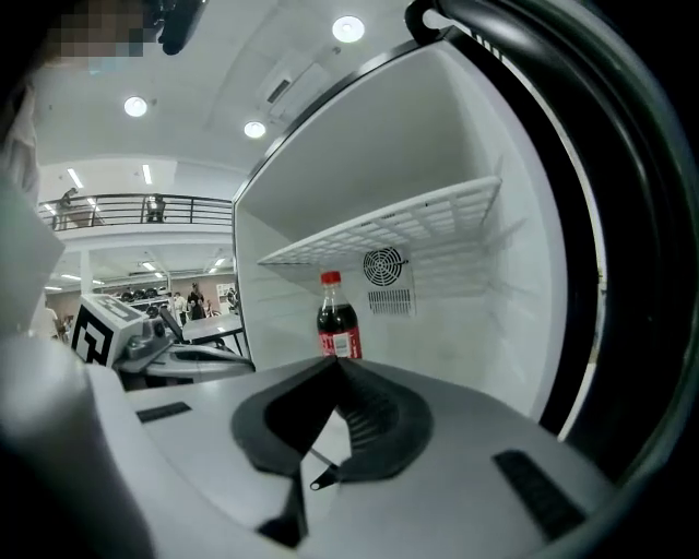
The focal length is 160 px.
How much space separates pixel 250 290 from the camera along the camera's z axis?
11.34 inches

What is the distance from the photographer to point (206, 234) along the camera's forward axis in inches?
135.40

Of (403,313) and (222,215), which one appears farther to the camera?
(222,215)

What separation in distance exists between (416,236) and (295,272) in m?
0.262

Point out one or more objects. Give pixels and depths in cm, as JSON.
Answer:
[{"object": "bottle", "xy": [339, 320], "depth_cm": 22.5}]

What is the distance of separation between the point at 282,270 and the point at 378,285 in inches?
8.10

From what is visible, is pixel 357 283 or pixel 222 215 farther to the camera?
pixel 222 215

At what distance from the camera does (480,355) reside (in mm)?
214

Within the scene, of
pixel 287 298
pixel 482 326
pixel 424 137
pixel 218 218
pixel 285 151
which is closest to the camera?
pixel 424 137

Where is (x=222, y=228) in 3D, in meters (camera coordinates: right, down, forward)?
(-3.273, -1.326, 3.719)

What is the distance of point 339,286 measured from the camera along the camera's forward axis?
241mm

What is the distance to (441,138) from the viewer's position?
0.138 metres

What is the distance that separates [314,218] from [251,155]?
5410 mm

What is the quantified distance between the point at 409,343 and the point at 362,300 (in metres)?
0.134

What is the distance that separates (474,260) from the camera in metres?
0.221

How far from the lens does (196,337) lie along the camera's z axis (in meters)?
1.064

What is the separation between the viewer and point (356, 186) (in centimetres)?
24.2

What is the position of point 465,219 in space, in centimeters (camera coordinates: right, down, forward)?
(14.4, -7.0, 16.5)
